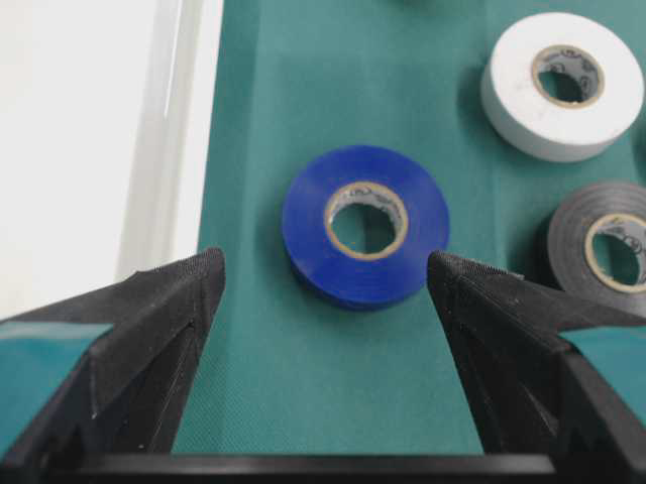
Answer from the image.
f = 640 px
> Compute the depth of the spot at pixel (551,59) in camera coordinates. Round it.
13 in, roughly.
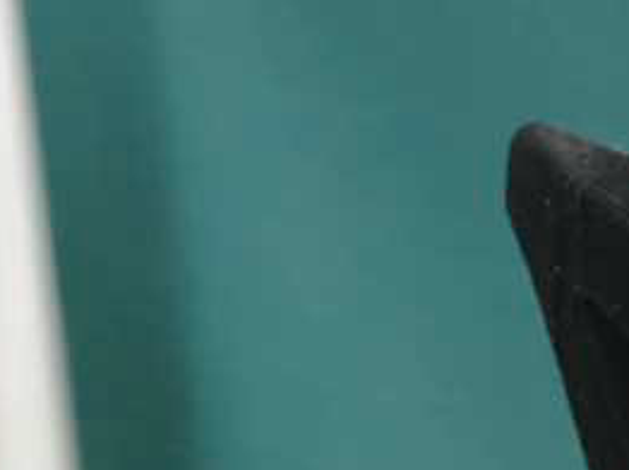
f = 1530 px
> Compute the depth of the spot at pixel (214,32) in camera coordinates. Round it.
9 in, roughly.
